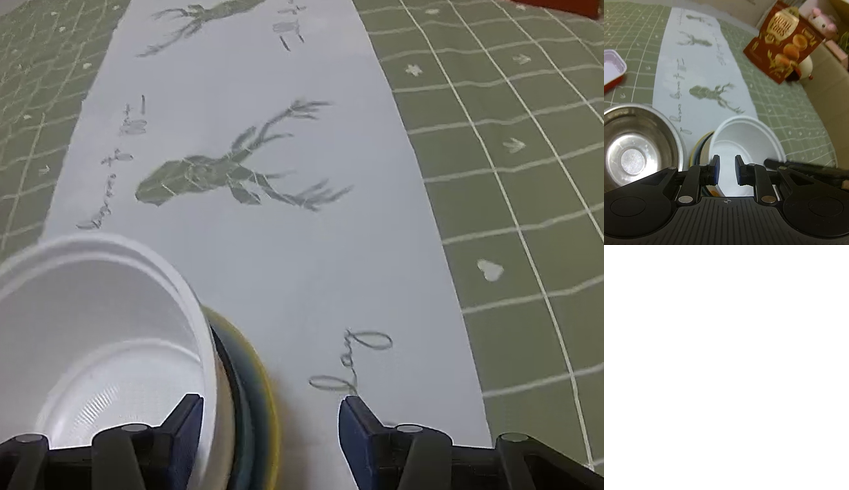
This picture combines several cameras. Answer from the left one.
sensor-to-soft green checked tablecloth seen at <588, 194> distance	10.9 inches
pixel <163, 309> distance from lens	6.8 inches
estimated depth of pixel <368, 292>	10.6 inches
